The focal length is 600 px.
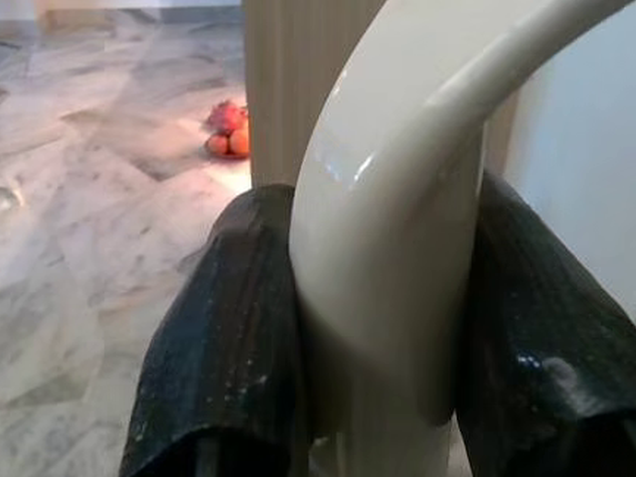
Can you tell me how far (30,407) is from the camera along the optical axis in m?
1.018

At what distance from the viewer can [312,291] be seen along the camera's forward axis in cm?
6.6

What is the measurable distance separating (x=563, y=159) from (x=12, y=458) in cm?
99.4

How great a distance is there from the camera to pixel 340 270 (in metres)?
0.062

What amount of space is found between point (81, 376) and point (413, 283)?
3.715ft

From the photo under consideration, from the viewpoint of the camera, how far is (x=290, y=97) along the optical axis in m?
1.003

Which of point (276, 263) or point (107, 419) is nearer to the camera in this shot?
point (276, 263)

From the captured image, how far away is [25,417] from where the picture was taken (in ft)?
3.285

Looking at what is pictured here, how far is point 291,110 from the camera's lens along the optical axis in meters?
1.017

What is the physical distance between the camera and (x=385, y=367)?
0.222 feet

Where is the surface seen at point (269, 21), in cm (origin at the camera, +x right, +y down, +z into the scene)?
(-7.8, -34.7, 93.0)

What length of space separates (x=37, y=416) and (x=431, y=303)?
110.0 cm

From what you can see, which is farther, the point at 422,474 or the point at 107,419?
the point at 107,419

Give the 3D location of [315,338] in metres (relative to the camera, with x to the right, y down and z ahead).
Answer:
(0.000, 0.011, 0.068)

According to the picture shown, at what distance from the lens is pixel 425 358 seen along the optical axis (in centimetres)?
6.8

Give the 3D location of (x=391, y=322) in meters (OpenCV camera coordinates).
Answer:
(0.008, 0.009, 0.064)

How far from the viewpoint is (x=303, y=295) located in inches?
2.65

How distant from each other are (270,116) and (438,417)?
38.53 inches

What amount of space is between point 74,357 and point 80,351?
0.016m

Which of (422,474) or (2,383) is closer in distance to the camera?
(422,474)

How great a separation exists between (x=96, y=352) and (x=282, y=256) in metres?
1.152
